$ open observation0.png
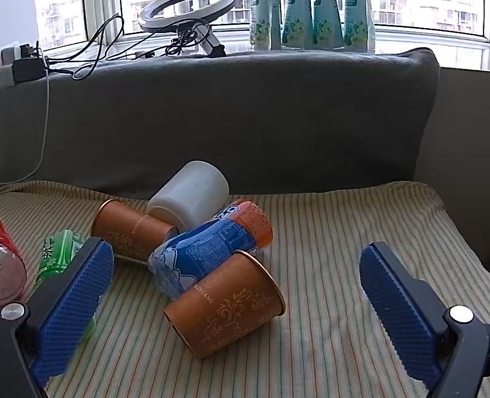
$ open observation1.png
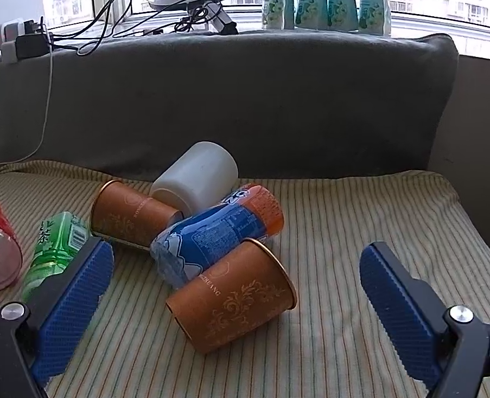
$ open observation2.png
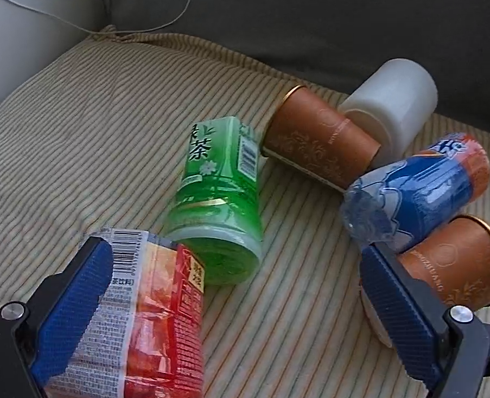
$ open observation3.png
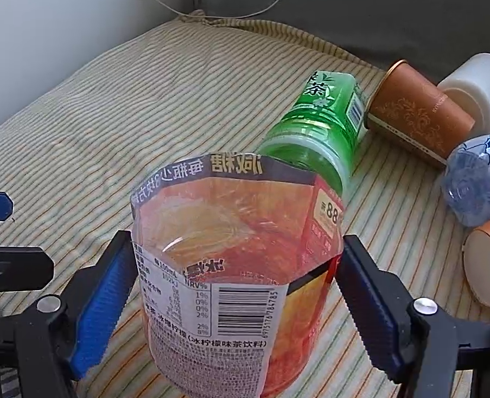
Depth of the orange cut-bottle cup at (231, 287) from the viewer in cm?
8.9
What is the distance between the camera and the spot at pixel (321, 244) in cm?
10.4
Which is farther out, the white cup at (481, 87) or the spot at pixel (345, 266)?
white cup at (481, 87)
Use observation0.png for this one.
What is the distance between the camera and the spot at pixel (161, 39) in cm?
69.8
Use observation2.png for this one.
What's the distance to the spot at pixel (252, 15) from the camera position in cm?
38.7
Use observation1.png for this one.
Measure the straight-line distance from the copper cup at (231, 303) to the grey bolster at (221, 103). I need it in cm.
30.5
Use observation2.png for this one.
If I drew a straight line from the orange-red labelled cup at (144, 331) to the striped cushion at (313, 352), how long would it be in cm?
11.5
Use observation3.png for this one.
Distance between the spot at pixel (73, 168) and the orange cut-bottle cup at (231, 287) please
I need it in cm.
24.8
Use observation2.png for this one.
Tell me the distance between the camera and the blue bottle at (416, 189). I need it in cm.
20.2
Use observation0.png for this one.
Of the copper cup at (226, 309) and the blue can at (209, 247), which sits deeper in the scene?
blue can
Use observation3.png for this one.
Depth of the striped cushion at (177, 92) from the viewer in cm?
35.2
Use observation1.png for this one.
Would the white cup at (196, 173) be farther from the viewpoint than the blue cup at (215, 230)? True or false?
True
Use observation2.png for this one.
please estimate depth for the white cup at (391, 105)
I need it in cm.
24.9
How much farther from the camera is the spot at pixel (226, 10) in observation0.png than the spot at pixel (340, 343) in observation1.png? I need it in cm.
40.3
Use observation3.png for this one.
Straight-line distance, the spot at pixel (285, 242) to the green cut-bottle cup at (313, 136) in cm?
11.2
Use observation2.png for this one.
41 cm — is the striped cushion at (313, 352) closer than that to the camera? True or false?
True
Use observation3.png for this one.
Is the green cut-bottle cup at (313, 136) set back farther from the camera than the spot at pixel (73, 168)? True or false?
False
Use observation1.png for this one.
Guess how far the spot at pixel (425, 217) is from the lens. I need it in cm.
36.4
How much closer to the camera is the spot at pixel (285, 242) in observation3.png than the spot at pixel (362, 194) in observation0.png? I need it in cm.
34.9
